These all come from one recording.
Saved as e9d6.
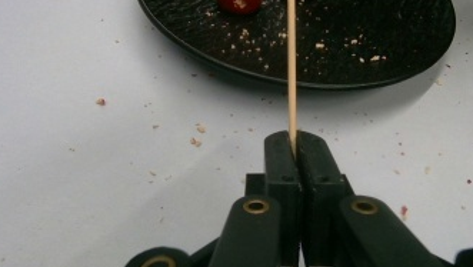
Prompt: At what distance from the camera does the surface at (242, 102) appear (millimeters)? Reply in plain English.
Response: About 168 millimetres from the camera.

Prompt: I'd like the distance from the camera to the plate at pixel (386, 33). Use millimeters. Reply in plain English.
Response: About 191 millimetres.

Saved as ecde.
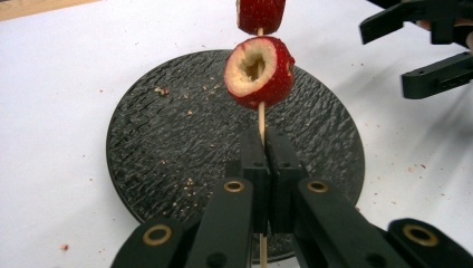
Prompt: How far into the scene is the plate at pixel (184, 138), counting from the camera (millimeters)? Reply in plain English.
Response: 203 millimetres or so.

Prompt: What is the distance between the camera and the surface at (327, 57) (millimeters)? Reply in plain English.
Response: Looks like 321 millimetres.

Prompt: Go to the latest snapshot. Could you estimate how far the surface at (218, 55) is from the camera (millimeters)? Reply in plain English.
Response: Roughly 262 millimetres.

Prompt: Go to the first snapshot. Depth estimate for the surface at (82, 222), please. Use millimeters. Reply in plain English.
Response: Maybe 127 millimetres.

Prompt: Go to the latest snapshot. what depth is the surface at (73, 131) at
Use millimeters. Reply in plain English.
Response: The depth is 208 millimetres.

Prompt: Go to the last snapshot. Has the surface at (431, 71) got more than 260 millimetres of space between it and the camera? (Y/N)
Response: N

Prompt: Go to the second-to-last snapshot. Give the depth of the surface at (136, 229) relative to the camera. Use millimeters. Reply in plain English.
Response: Roughly 127 millimetres.

